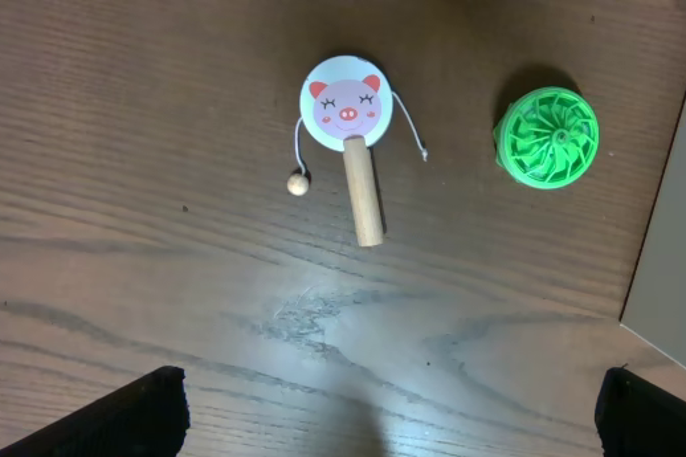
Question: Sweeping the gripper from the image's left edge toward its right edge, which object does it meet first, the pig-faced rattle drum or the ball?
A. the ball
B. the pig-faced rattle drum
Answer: B.

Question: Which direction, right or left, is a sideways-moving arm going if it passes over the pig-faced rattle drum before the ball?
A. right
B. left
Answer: A.

